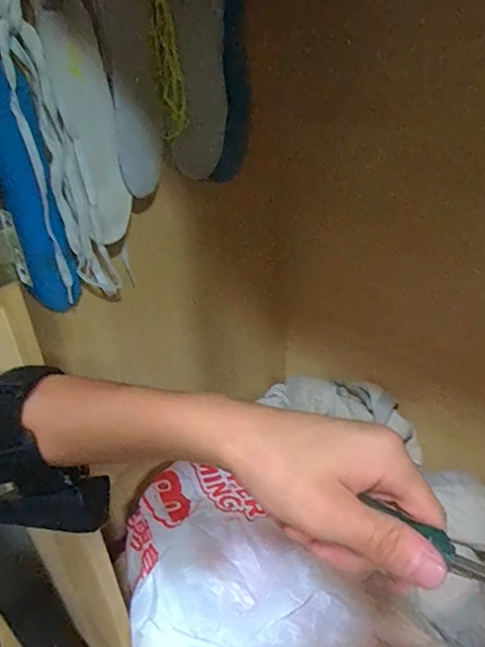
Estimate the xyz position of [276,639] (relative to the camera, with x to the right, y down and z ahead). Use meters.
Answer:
(0.040, 0.370, 0.546)

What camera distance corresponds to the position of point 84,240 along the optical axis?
55.5 centimetres

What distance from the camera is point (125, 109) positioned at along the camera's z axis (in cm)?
56.0

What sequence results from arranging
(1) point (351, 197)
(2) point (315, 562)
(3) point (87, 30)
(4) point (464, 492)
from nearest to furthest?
(3) point (87, 30)
(2) point (315, 562)
(4) point (464, 492)
(1) point (351, 197)

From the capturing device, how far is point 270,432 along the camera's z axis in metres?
0.239

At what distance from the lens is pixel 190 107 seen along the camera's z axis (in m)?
0.641

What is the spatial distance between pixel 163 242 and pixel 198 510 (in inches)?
16.46

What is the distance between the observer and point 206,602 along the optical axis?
0.571 meters

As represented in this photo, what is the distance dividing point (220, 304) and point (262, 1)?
1.598 ft

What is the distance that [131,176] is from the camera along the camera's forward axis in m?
0.581

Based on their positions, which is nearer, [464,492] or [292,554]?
[292,554]

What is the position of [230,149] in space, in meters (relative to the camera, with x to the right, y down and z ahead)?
(-0.019, -0.262, 0.728)

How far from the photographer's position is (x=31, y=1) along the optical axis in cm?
44.8

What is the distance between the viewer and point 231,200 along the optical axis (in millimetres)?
792

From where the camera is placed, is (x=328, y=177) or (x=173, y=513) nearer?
(x=173, y=513)

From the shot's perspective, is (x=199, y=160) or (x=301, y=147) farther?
(x=301, y=147)

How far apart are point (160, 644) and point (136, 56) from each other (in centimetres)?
68.4

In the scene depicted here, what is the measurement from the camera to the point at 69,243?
0.540m

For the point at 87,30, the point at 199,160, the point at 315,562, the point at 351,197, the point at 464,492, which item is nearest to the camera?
the point at 87,30

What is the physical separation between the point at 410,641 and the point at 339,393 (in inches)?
17.57

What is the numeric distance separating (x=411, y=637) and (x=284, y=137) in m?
0.731

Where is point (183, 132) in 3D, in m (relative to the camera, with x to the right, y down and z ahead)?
(-0.081, -0.260, 0.657)

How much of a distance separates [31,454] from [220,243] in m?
0.621
